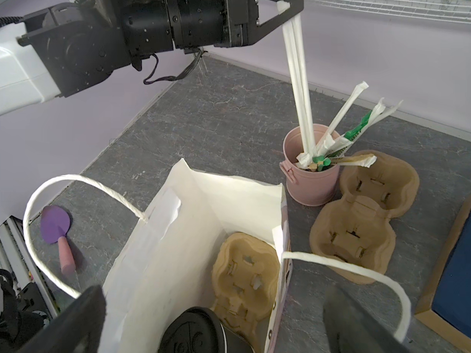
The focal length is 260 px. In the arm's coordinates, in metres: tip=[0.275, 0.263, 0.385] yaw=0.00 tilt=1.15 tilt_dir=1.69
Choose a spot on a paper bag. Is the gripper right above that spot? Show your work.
Paper bag: pixel (191, 219)
Where the gripper would land: (279, 351)
Error right in the picture ≈ -0.076 m
Error up in the picture ≈ 0.122 m
Picture right, in the arm's axes = (cos(yaw), sin(yaw)) = (cos(0.00), sin(0.00)) = (1.000, 0.000)
Picture up, in the arm's axes = (-sin(yaw), cos(yaw)) = (0.000, 1.000)
Move = error right * picture right + error up * picture up = -0.076 * (1.000, 0.000) + 0.122 * (0.000, 1.000) = (-0.076, 0.122) m
Goal = tip + move = (0.275, 0.263) + (-0.076, 0.122) = (0.199, 0.385) m
Length of the move = sqrt((-0.076)^2 + 0.122^2) = 0.144 m
Lined up (within 0.02 m)? 0.144 >= 0.02, so no
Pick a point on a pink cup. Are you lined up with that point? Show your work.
Pink cup: pixel (312, 183)
Where the gripper would land: (279, 351)
Error right in the picture ≈ 0.096 m
Error up in the picture ≈ 0.209 m
Picture right, in the arm's axes = (cos(yaw), sin(yaw)) = (cos(0.00), sin(0.00)) = (1.000, 0.000)
Picture up, in the arm's axes = (-sin(yaw), cos(yaw)) = (0.000, 1.000)
Move = error right * picture right + error up * picture up = 0.096 * (1.000, 0.000) + 0.209 * (0.000, 1.000) = (0.096, 0.209) m
Goal = tip + move = (0.275, 0.263) + (0.096, 0.209) = (0.371, 0.472) m
Length of the move = sqrt(0.096^2 + 0.209^2) = 0.230 m
Lined up (within 0.02 m)? 0.230 >= 0.02, so no
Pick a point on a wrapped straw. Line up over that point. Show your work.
Wrapped straw: pixel (299, 72)
Where the gripper would land: (279, 351)
Error right in the picture ≈ 0.088 m
Error up in the picture ≈ 0.268 m
Picture right, in the arm's axes = (cos(yaw), sin(yaw)) = (cos(0.00), sin(0.00)) = (1.000, 0.000)
Picture up, in the arm's axes = (-sin(yaw), cos(yaw)) = (0.000, 1.000)
Move = error right * picture right + error up * picture up = 0.088 * (1.000, 0.000) + 0.268 * (0.000, 1.000) = (0.088, 0.268) m
Goal = tip + move = (0.275, 0.263) + (0.088, 0.268) = (0.363, 0.531) m
Length of the move = sqrt(0.088^2 + 0.268^2) = 0.282 m
Lined up before moving (within 0.02 m)? 0.282 >= 0.02, so no
